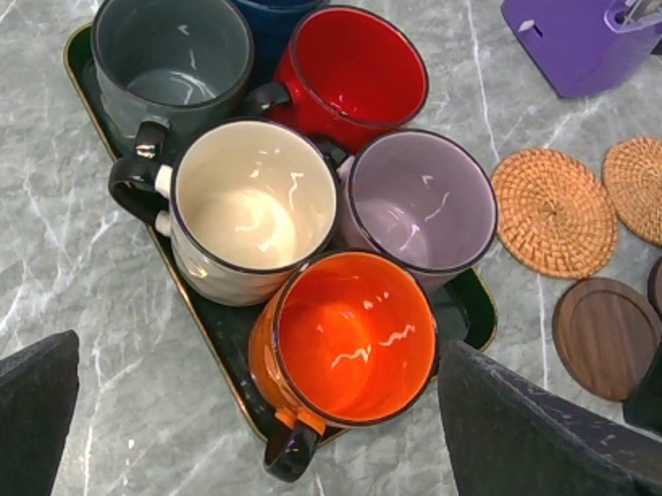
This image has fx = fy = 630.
> Figure out whether the black tray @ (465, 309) lies left or right of the hand.
Right
> Figure out whether the dark brown coaster @ (604, 322) lies left or right of the hand.
Right
> Figure out whether the orange cup lies left or right of the hand.
Right
> If I'm looking through this camera, how far away is the dark brown coaster @ (604, 322)?
44.8 cm
> If the hand keeps moving straight where it points, how far until the fingertips are level with the orange cup?
13.8 cm
> tcp to the black tray along the approach axis, how far
17.6 cm
